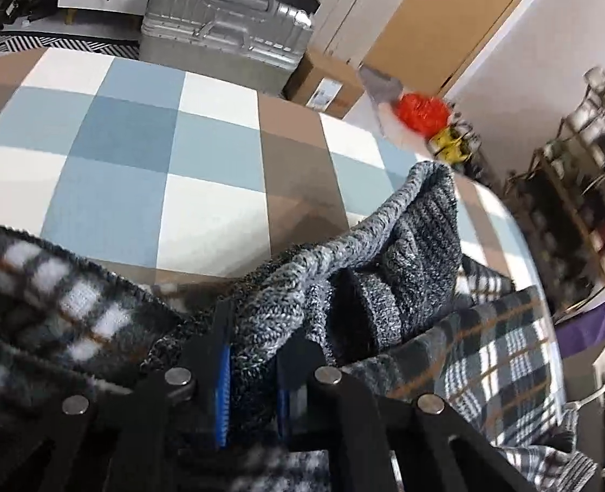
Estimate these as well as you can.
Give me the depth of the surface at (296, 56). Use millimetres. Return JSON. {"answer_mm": 879}
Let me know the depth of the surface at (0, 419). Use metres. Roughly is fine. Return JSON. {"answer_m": 0.08}
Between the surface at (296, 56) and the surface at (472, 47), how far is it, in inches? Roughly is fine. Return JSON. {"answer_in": 55}
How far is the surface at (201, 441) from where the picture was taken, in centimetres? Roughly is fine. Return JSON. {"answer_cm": 6}
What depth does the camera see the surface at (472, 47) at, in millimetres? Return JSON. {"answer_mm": 1548}
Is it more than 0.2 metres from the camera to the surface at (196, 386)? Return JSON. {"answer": false}
